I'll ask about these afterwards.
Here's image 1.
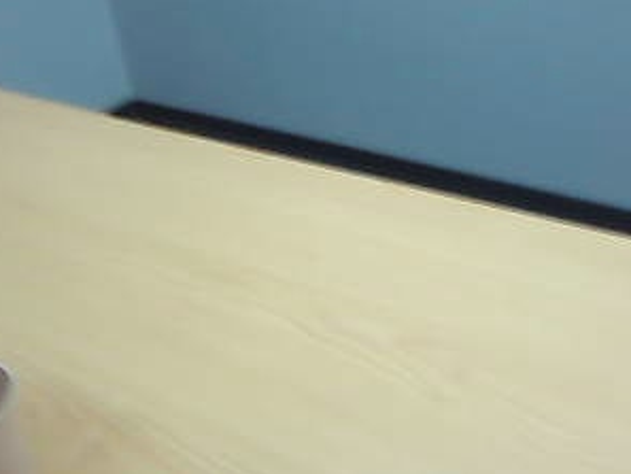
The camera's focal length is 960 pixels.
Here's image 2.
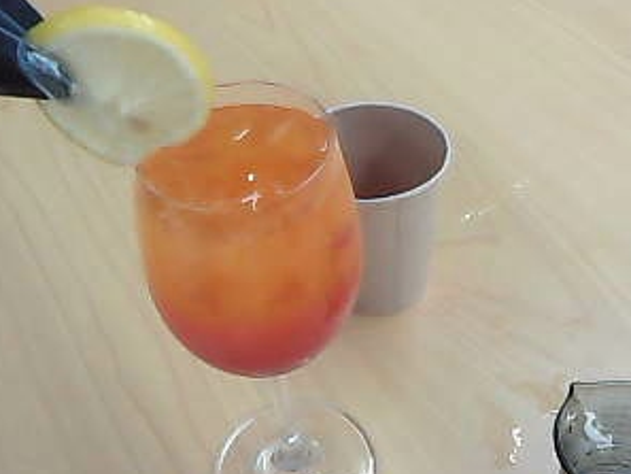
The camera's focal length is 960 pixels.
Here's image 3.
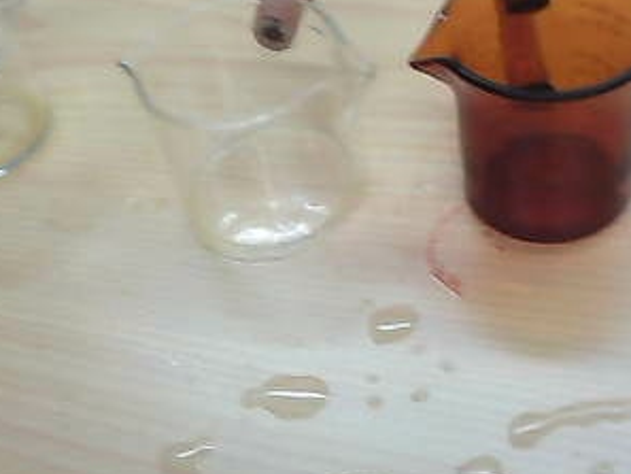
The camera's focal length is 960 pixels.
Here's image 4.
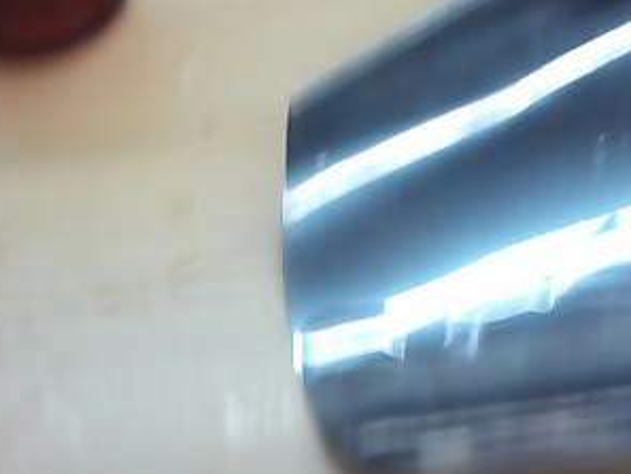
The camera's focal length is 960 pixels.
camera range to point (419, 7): 0.25 meters
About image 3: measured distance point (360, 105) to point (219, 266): 0.08 meters
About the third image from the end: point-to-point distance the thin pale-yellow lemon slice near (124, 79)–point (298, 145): 0.07 meters
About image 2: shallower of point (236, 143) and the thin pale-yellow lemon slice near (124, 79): the thin pale-yellow lemon slice near (124, 79)
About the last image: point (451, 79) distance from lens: 0.20 meters
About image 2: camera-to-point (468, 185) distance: 0.57 meters
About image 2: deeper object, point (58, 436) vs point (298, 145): point (58, 436)
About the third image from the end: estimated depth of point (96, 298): 0.53 meters
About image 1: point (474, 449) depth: 0.60 meters
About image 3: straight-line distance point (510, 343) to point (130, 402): 0.10 meters
